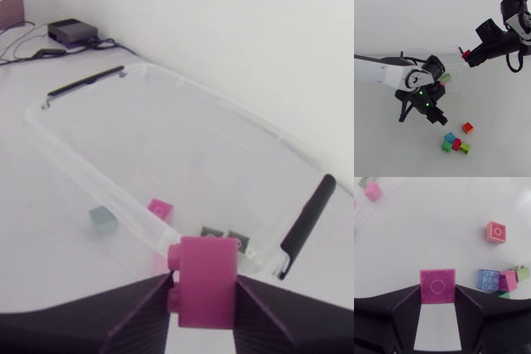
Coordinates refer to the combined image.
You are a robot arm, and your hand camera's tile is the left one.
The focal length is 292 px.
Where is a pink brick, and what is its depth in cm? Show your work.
Pixel: (203, 283)
Opposite edges: (202, 236), (202, 327)
Size in the image = 327 − 236 = 91 px
Real size ≈ 3.2 cm
Distance from the camera = focal length × real size / size in the image = 292 × 3.2 / 91 = 10.3 cm
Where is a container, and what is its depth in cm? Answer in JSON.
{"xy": [82, 83], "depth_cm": 28.7}
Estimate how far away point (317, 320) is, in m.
0.053
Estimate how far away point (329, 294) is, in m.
0.366
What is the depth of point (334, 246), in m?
0.427
